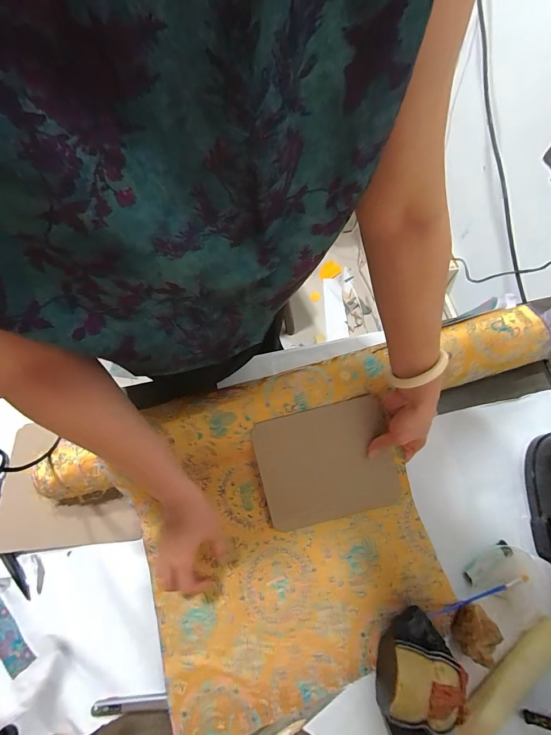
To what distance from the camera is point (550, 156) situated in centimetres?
58.0

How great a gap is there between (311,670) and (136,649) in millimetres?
239

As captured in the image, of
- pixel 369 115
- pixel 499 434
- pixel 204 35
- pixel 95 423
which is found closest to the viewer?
pixel 204 35

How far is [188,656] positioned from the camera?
440 millimetres

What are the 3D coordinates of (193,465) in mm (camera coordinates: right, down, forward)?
(-121, 145, 478)

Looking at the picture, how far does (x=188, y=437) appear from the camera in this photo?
0.467 m

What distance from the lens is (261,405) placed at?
48.9cm

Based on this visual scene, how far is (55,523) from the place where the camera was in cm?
49.3

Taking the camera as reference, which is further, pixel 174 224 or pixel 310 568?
pixel 310 568

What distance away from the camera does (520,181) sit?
633mm

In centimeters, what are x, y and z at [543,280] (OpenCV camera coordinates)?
(54.7, -17.8, 66.2)

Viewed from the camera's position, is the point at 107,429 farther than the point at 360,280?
No

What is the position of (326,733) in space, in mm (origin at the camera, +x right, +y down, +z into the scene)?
(65, 467, 414)

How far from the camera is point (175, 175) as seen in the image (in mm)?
185

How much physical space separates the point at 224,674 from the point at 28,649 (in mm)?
271

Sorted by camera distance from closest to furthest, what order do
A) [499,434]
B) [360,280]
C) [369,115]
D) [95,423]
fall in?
[369,115]
[95,423]
[499,434]
[360,280]

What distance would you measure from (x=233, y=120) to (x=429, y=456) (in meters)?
0.527

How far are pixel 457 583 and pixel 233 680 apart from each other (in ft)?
1.109

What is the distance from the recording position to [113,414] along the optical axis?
1.162 feet

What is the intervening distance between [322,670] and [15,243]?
1.890ft

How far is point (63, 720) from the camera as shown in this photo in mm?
413

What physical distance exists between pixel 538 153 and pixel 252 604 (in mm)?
905
